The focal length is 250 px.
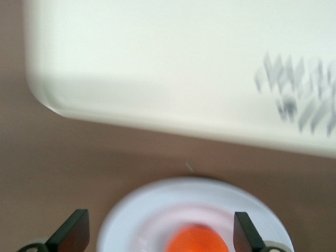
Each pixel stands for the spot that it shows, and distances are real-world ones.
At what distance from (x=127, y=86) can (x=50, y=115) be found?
101mm

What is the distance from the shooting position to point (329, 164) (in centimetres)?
25.0

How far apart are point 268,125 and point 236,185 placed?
0.252 feet

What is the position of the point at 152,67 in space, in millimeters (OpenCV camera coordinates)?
(-16, -60, 253)

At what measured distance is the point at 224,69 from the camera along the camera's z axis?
0.795ft

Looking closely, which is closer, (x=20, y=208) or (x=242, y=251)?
(x=242, y=251)

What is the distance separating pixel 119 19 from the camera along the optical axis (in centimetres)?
24.8

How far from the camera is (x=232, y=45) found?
0.236 meters

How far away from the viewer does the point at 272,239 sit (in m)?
0.257

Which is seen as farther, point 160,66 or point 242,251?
point 160,66

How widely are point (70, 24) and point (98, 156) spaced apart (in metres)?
0.145

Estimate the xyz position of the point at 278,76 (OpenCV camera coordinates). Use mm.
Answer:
(107, -48, 234)

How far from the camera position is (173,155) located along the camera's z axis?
0.907ft

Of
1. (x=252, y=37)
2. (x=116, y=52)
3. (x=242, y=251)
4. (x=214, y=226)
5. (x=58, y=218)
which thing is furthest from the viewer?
(x=58, y=218)

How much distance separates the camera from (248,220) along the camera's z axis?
0.133 m

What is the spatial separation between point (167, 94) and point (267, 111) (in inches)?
4.05

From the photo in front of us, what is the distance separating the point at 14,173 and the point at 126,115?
0.559ft

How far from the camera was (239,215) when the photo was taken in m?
0.139

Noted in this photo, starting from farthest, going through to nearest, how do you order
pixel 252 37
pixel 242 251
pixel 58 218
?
pixel 58 218 > pixel 252 37 > pixel 242 251

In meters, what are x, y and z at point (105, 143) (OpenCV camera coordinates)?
(-0.071, 0.021, 0.286)

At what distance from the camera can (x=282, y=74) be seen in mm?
233

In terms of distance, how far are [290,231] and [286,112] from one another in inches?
5.57

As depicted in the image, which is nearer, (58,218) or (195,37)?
(195,37)
